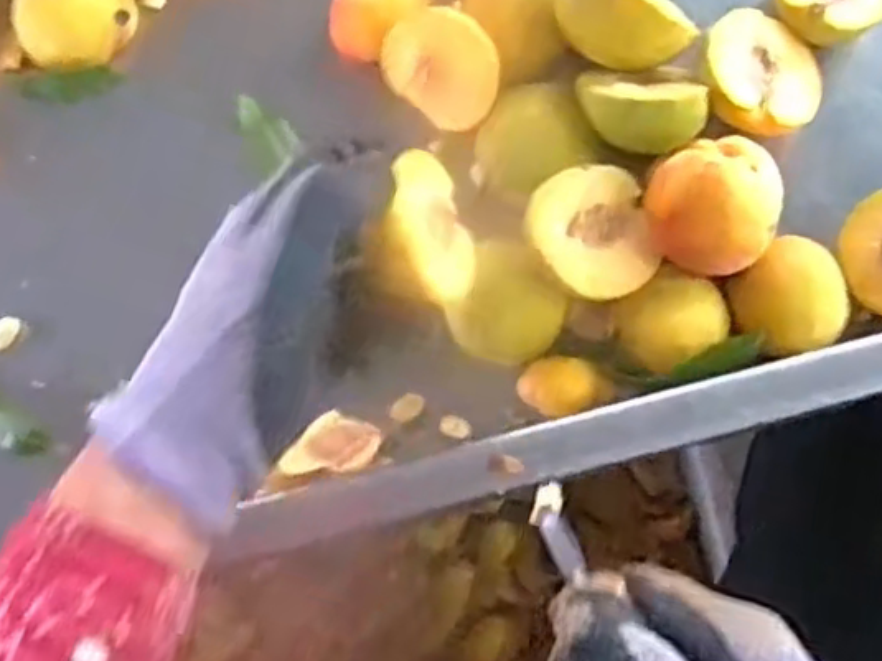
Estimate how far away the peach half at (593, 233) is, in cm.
43.9
